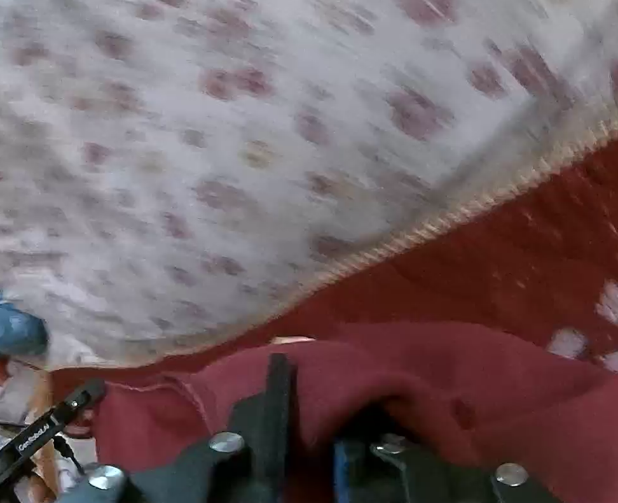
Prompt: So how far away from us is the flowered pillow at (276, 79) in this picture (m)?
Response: 0.218

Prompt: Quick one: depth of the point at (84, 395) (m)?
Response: 0.279

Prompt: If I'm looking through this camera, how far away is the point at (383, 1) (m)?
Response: 0.169

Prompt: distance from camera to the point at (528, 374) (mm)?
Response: 133

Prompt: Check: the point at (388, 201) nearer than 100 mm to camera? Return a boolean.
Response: false

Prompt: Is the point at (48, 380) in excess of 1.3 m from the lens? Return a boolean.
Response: false

